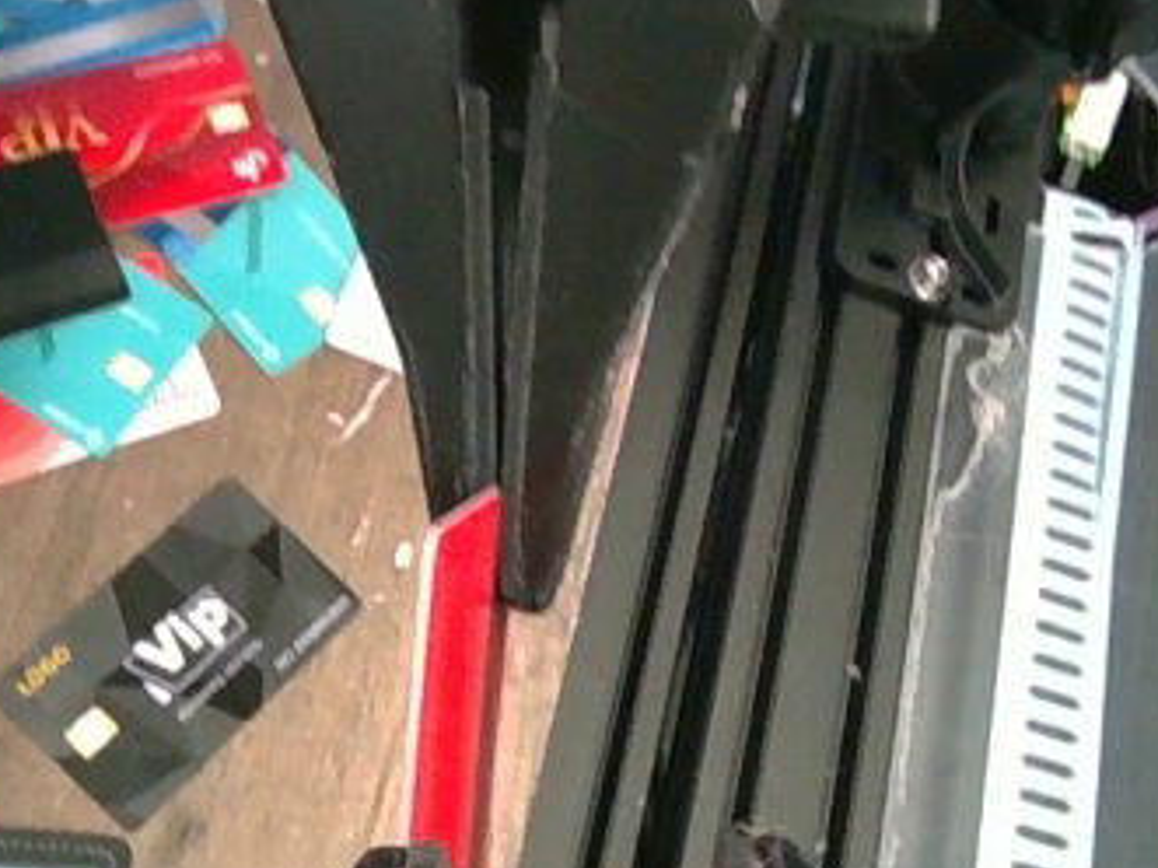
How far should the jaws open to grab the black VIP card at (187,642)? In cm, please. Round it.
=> 5 cm
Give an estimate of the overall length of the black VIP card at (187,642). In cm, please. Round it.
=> 8 cm
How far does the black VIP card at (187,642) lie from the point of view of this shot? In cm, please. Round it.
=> 37 cm
